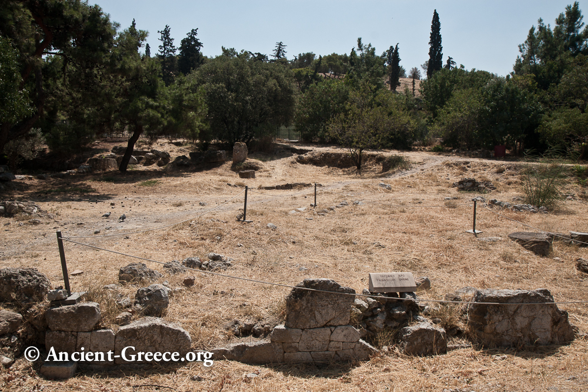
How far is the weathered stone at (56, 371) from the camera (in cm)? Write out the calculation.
Endpoints: (40, 369), (75, 369)
Physical size ~ 37.6 cm
Size in the image = 75 - 40 = 35 px
Focal length ~ 380 px
Distance from the camera = focal length * physical size / size in the image = 380 * 37.6 / 35 = 408.2 cm
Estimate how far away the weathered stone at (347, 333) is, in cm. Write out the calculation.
Endpoints: (330, 334), (360, 336)
Physical size ~ 36.3 cm
Size in the image = sqrt((360 - 330)**2 + (336 - 334)**2) = 30 px
Distance from the camera = focal length * physical size / size in the image = 380 * 36.3 / 30 = 459.8 cm
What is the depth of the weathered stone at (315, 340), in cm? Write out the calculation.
Endpoints: (300, 339), (329, 338)
Physical size ~ 35.7 cm
Size in the image = sqrt((329 - 300)**2 + (339 - 338)**2) = 29 px
Distance from the camera = focal length * physical size / size in the image = 380 * 35.7 / 29 = 467.8 cm
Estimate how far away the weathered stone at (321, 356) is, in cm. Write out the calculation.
Endpoints: (310, 354), (334, 353)
Physical size ~ 29.2 cm
Size in the image = sqrt((334 - 310)**2 + (354 - 353)**2) = 24 px
Distance from the camera = focal length * physical size / size in the image = 380 * 29.2 / 24 = 462.3 cm
